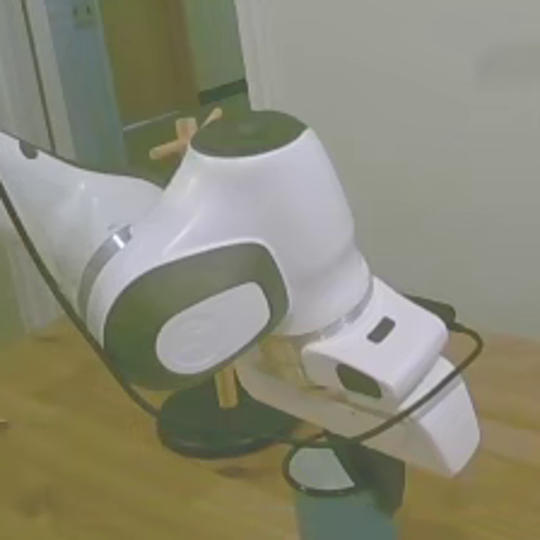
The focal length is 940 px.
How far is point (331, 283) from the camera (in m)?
0.58
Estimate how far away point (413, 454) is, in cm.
62.6
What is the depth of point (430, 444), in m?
0.60
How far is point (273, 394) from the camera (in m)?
0.71
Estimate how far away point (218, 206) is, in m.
0.54
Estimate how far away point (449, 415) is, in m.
0.60
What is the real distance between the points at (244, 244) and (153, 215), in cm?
5.8
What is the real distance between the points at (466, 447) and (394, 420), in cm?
4.9
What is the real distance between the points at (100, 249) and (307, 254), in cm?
12.4
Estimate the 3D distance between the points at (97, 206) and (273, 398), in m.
0.21
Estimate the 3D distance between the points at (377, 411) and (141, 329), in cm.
19.1
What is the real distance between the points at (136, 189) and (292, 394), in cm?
19.3
